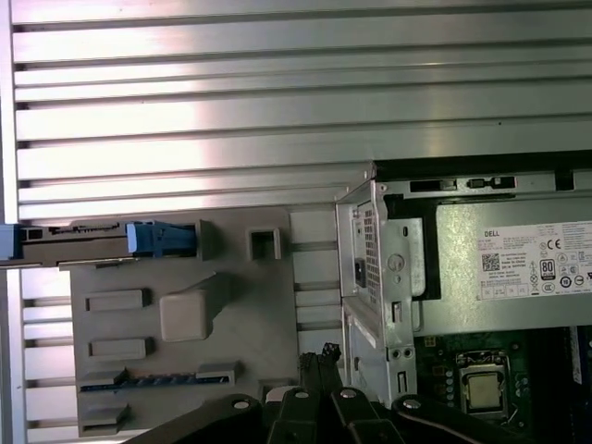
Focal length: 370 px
The estimated depth of the surface at (153, 339) from the camera is 354 millimetres.
The distance between the camera and the surface at (185, 244) comes out to 301 millimetres.
In the real scene, the surface at (340, 409) and the surface at (185, 244) are separated by 225 millimetres, point to point.
From the viewpoint of this photo, the surface at (340, 409) is 104 millimetres away.
